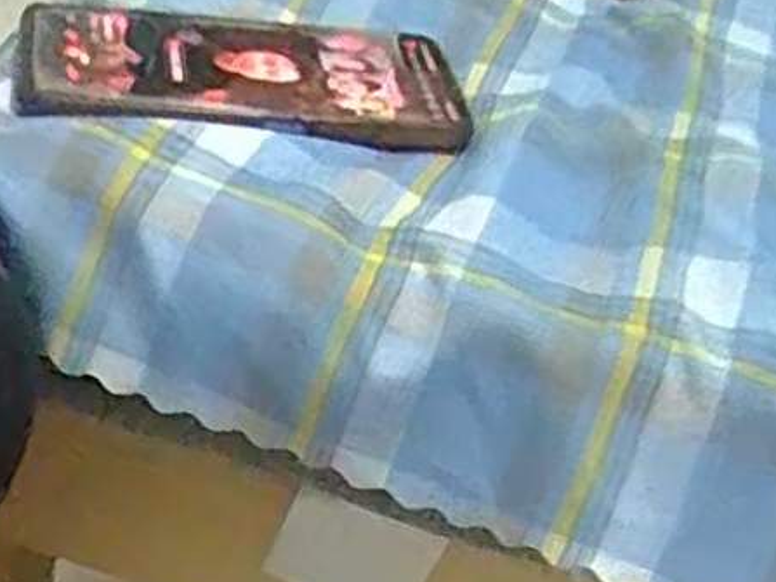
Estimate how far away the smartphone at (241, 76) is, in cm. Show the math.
Opposite edges: (13, 53), (465, 100)
Physical size across the view ≈ 17.0 cm
Size in the image = √((465 - 13)² + (100 - 53)²) = 454 px
Focal length ≈ 1180 px
Depth = focal length × physical size / size in the image = 1180 × 17.0 / 454 = 44.2 cm
